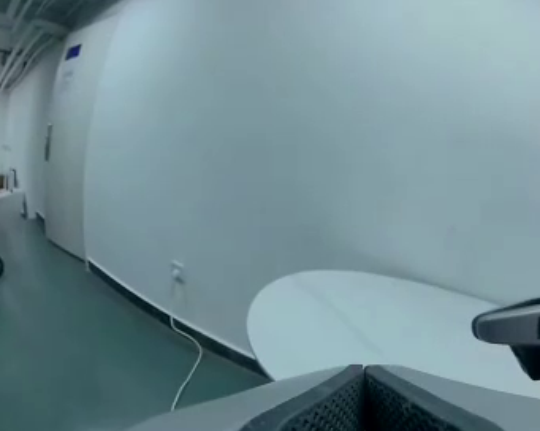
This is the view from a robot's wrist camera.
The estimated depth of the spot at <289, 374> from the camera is 314 millimetres.
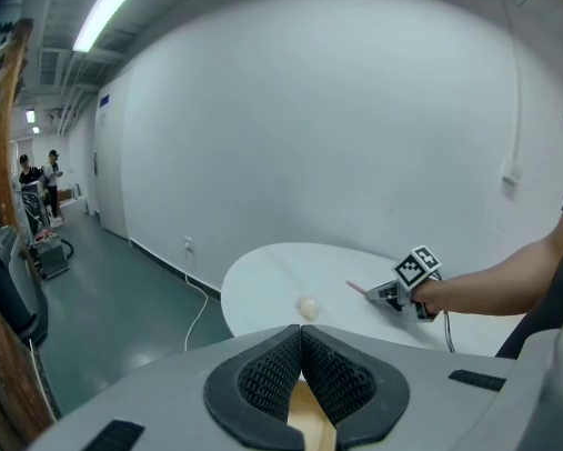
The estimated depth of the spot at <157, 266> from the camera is 1478 millimetres.
